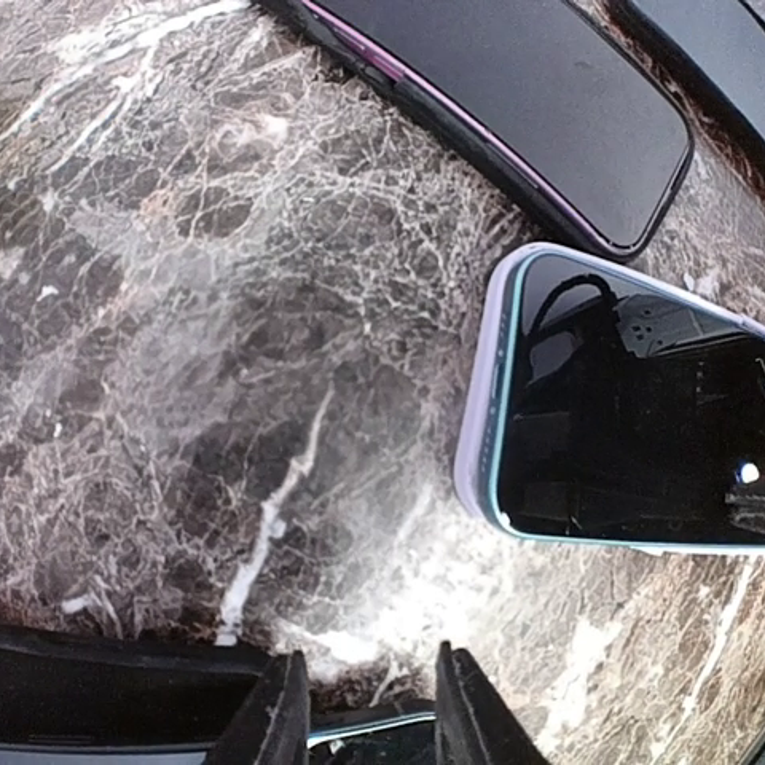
the phone case located at (416, 104) approach depth from the gripper tips (centimeters): 9
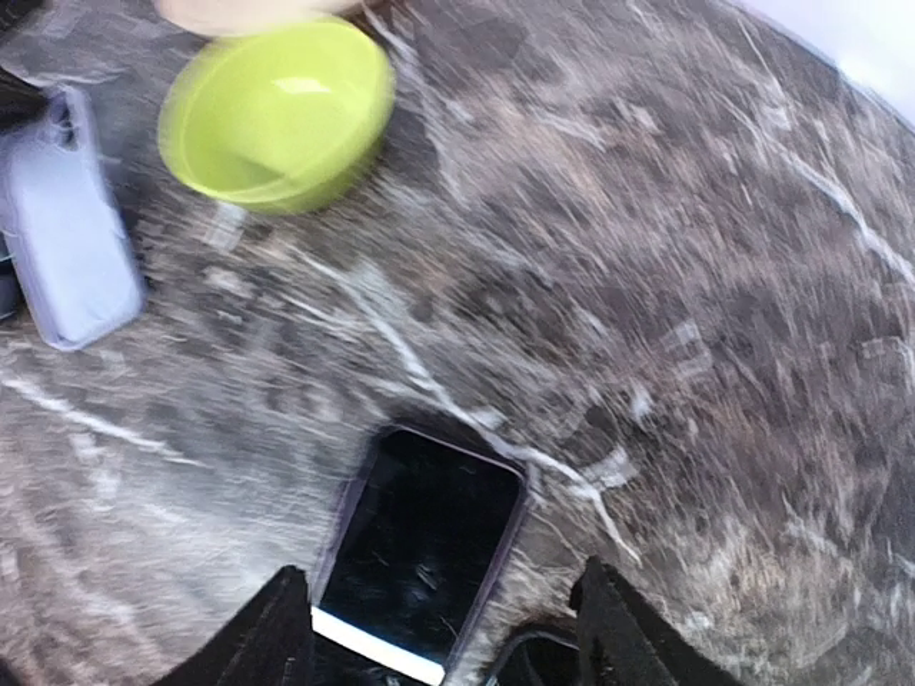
the phone case located at (353, 489) approach depth from the gripper tips (centimeters): 10
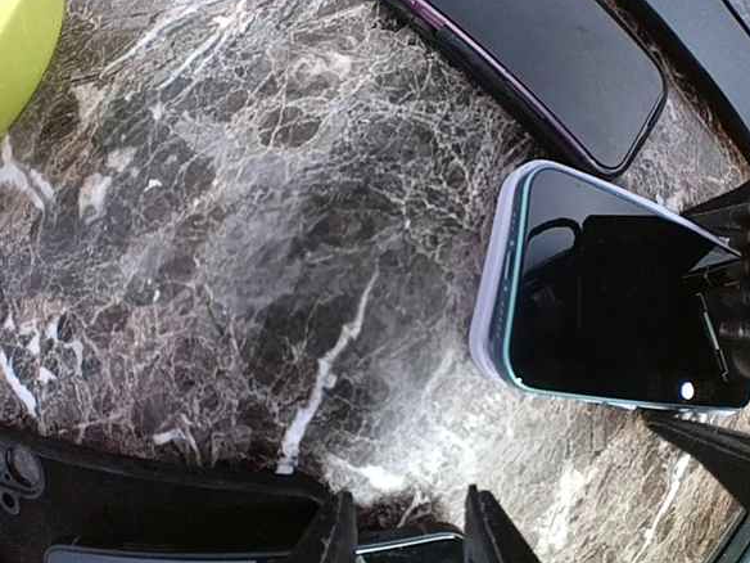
the phone case located at (443, 39) approach depth from the gripper tips (centimeters): 9
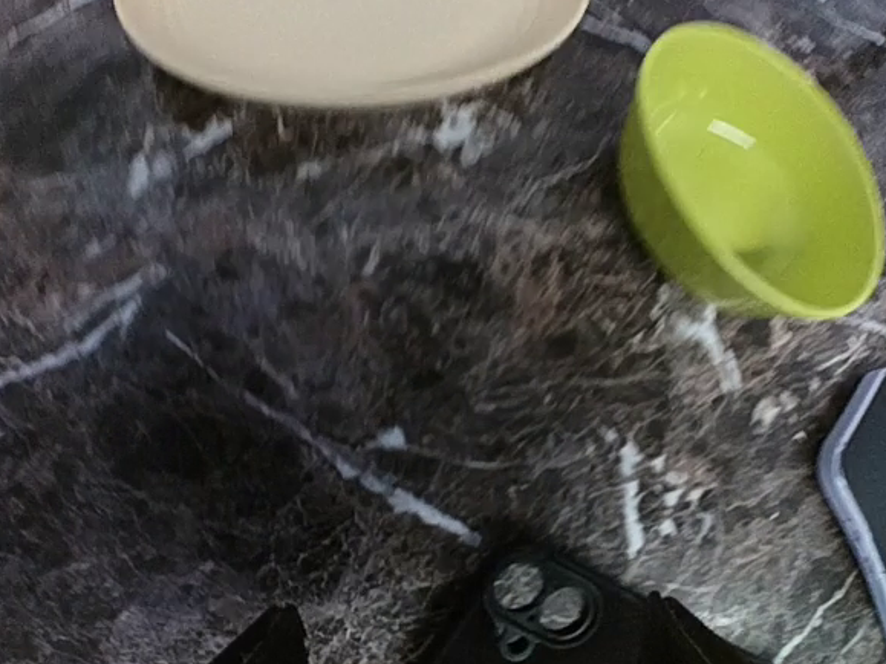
the black phone located at (554, 643) approach depth from the gripper tips (centimeters): 4
